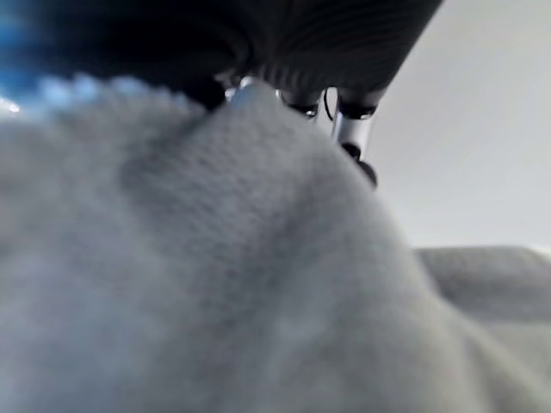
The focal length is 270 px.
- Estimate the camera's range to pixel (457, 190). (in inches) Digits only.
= 22.1
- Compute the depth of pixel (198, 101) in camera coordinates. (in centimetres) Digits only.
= 6.5
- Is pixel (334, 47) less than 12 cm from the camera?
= yes
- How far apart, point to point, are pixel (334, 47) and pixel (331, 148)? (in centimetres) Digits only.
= 2.4
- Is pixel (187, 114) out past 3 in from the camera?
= no
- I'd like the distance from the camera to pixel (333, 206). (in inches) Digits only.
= 2.3
